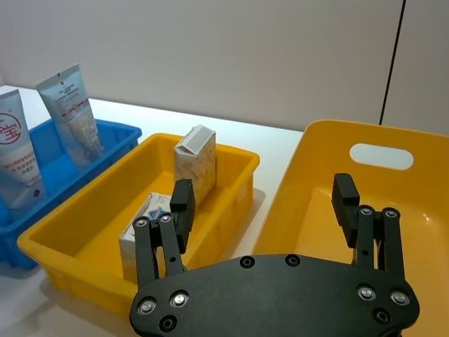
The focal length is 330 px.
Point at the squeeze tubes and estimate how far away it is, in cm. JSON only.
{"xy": [69, 108], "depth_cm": 45.4}
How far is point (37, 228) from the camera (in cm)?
33.9
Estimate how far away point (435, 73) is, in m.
0.53
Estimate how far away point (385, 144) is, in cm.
43.5
